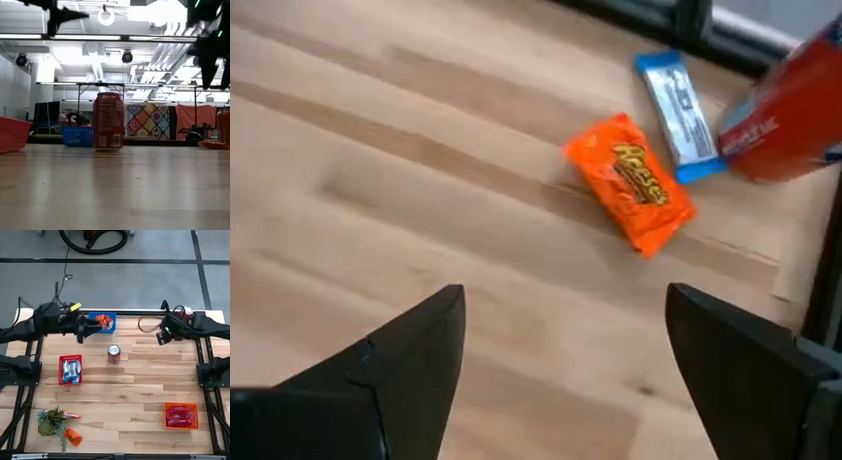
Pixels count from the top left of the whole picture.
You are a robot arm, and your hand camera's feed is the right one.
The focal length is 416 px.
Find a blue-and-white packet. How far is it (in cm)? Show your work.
Position in the image: (674, 98)
Edge pixels: (657, 54), (703, 178)
Size in pixels = sqrt((703 - 657)**2 + (178 - 54)**2) = 132 px
True size ~ 9.3 cm
Depth = focal length * true size / size in pixels = 416 * 9.3 / 132 = 29.3 cm
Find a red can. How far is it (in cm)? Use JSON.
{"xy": [824, 89], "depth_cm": 19.3}
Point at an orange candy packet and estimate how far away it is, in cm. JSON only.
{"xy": [633, 185], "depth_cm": 26.3}
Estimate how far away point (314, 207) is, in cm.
26.3
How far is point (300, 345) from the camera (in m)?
0.25
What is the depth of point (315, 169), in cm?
26.6
